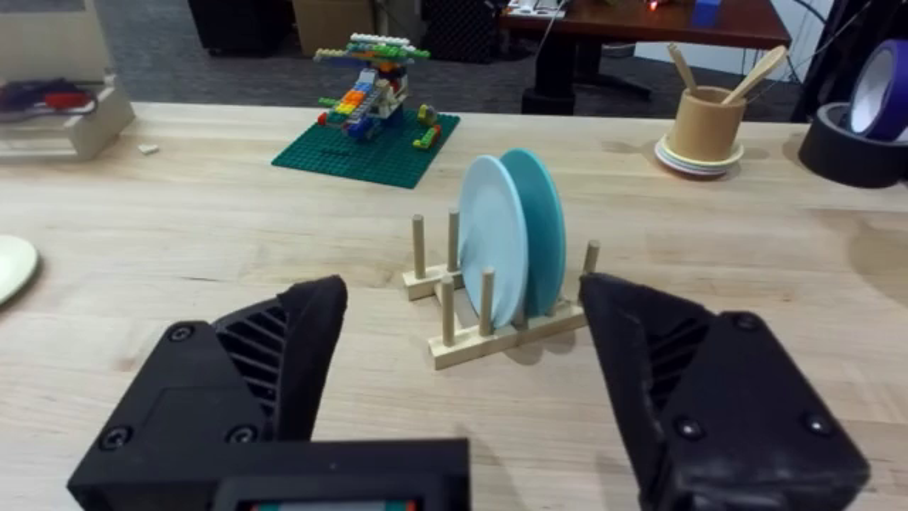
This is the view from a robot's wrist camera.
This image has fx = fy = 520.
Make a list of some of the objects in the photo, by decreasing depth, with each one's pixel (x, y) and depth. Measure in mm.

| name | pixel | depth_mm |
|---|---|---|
| green lego baseplate | [390, 158] | 551 |
| colorful lego model | [375, 101] | 526 |
| small stacked saucer | [681, 163] | 517 |
| black tape roll | [836, 154] | 508 |
| tan cup | [704, 129] | 497 |
| wooden spoon | [674, 51] | 481 |
| wooden spoon | [769, 61] | 477 |
| white plate | [19, 259] | 426 |
| light blue plate | [493, 232] | 341 |
| light blue plate | [539, 199] | 313 |

